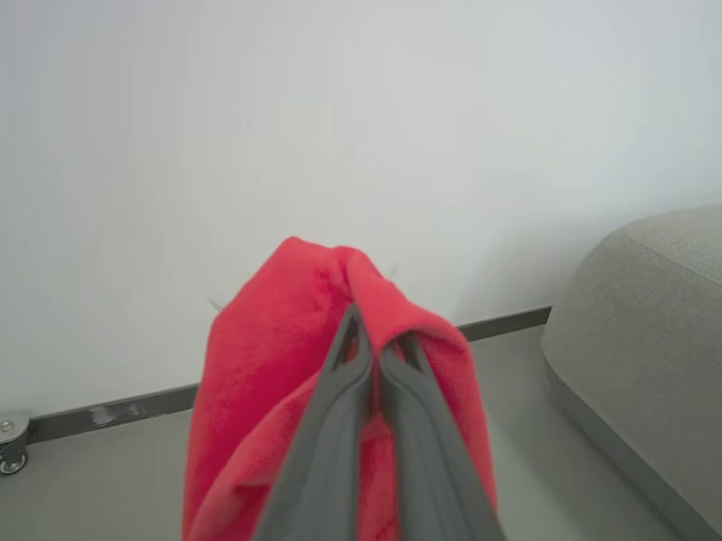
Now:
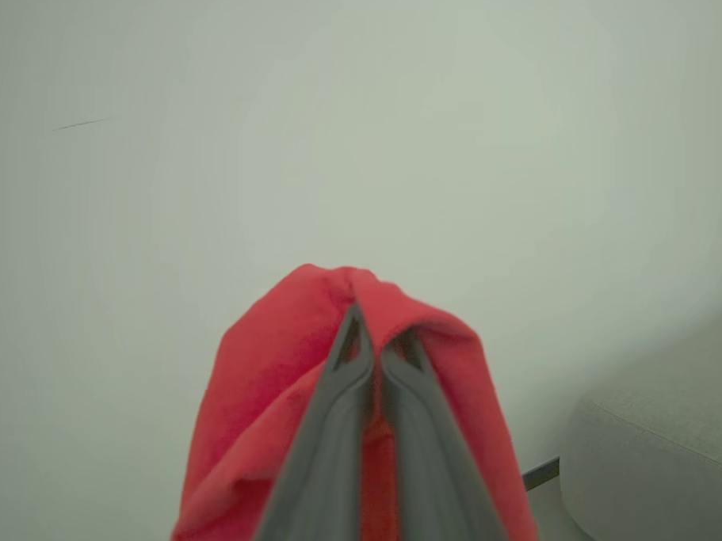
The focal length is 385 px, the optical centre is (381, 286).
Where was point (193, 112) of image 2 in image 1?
out of view
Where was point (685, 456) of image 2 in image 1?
out of view
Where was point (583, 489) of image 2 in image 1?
[580, 336]
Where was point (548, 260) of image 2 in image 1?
[622, 48]
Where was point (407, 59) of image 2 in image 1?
out of view
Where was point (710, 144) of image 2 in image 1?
out of view
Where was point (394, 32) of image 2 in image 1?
out of view
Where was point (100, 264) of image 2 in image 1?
out of view
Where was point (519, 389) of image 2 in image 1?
[529, 219]
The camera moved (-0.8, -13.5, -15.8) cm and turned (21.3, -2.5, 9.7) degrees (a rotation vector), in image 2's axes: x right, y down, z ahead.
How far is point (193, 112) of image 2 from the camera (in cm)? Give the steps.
Match in image 1: out of view, so can't triangulate
Depth: about 49.5 cm
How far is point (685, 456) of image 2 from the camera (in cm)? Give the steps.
Match in image 1: out of view, so can't triangulate
Depth: about 49.0 cm
